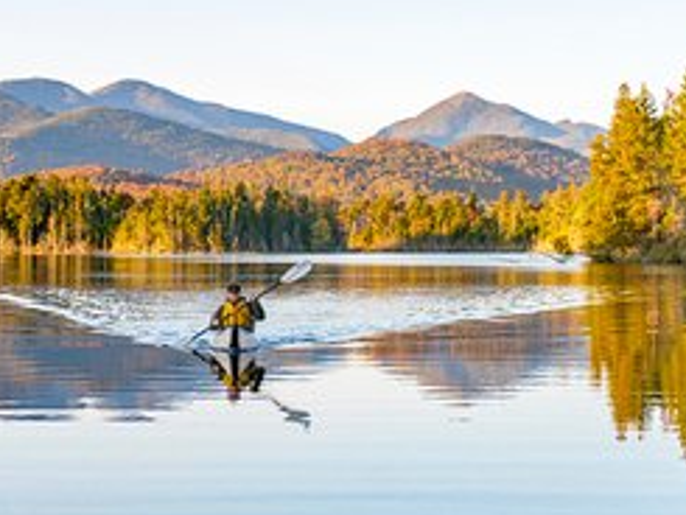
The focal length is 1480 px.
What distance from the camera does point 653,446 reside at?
2213 centimetres

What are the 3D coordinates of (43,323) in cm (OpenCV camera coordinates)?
(-1032, 227, 5058)

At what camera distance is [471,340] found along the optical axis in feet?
144

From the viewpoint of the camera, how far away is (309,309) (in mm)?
62391

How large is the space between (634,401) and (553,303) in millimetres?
37908

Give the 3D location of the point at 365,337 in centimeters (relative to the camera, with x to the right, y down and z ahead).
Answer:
(65, 242, 4559)

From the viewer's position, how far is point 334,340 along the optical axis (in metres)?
44.6

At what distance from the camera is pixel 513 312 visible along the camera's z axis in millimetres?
59345

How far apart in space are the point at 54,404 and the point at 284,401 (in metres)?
4.32

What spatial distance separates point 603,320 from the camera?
5310 cm

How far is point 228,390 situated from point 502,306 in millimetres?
35007

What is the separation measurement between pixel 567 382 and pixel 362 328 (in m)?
18.4

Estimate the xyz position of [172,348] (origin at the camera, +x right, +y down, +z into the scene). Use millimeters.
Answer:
(-4758, 2524, 41104)

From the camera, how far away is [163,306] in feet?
207

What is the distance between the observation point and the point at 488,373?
33501mm

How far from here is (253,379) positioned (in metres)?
32.0

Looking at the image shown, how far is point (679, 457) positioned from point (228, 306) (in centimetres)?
1858
